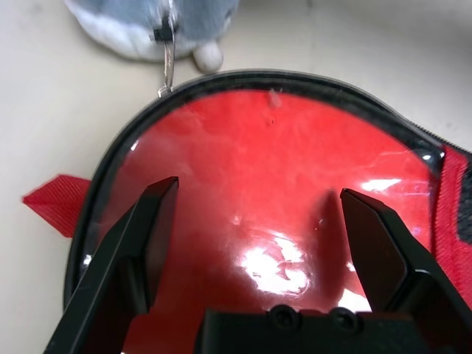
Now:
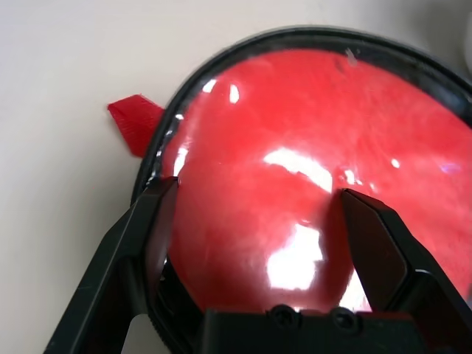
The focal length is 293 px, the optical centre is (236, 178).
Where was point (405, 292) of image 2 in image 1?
on the gripper
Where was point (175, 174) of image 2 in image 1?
hidden
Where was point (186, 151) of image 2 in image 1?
hidden
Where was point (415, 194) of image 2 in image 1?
hidden
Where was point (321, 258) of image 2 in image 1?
hidden
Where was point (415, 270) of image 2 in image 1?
on the gripper
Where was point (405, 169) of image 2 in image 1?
hidden
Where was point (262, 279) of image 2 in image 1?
hidden
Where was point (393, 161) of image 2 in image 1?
hidden
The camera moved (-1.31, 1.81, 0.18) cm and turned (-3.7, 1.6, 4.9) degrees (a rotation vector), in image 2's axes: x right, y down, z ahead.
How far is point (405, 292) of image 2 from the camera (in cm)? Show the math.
In image 1: it moves with the camera, so can't triangulate
Depth ≈ 8.1 cm
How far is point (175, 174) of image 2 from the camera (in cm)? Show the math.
In image 1: hidden, so can't triangulate
Depth ≈ 13.0 cm
